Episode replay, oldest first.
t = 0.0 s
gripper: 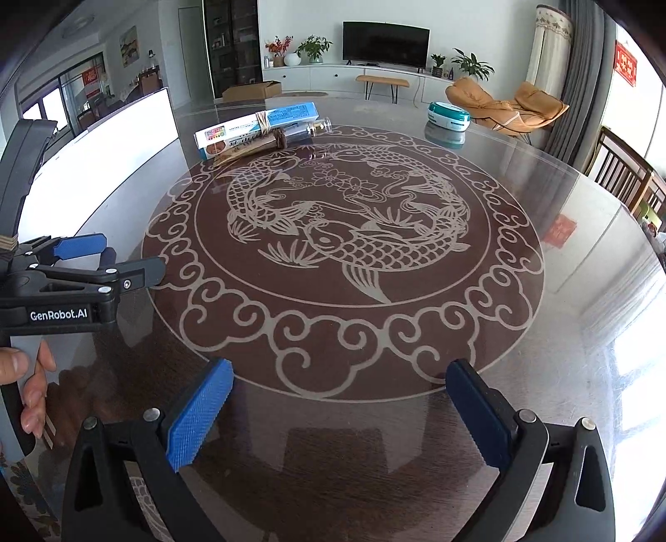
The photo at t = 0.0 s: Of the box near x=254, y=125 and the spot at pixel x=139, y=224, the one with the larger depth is the box near x=254, y=125.
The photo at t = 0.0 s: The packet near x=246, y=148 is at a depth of 0.238m.
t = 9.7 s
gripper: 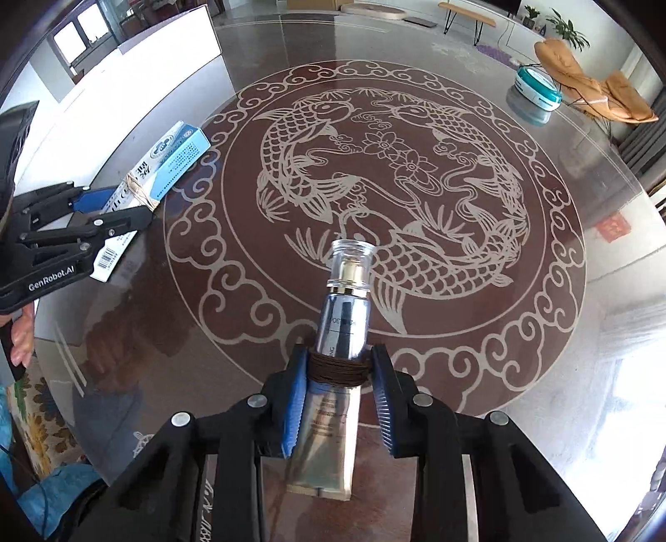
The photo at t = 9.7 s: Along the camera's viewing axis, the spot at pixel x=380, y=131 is 0.170m out.
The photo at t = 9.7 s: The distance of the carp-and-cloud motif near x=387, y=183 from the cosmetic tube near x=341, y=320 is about 0.099m.
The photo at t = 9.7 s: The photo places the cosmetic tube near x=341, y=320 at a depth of 0.109m.
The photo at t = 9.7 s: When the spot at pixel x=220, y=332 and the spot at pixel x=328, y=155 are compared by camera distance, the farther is the spot at pixel x=328, y=155.
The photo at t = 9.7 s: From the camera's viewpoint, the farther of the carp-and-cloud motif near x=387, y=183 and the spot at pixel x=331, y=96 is the spot at pixel x=331, y=96.
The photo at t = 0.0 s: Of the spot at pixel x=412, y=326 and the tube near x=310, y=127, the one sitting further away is the tube near x=310, y=127.
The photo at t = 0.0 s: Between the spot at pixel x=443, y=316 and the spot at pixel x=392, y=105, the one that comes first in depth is the spot at pixel x=443, y=316.
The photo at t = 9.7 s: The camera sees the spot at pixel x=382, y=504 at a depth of 0.106m.
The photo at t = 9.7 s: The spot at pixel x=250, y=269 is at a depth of 0.143m.
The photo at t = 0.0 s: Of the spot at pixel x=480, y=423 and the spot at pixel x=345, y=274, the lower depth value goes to the spot at pixel x=480, y=423.
